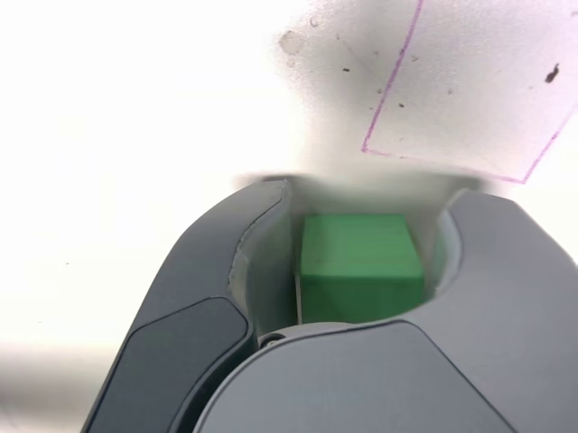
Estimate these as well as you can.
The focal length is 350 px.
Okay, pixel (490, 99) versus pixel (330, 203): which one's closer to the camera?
pixel (490, 99)
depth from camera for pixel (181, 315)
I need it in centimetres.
7.4 cm
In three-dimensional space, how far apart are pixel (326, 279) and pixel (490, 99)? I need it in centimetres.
8.2 cm
